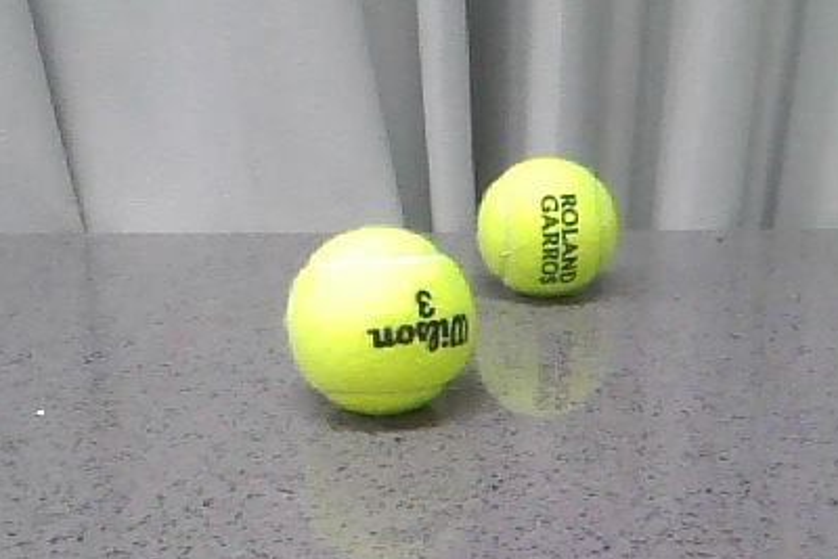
How much is the width of the Wilson yellow-green tennis ball near x=378, y=298, in cm?
6.6
distance camera the Wilson yellow-green tennis ball near x=378, y=298
In cm, please.
34.6
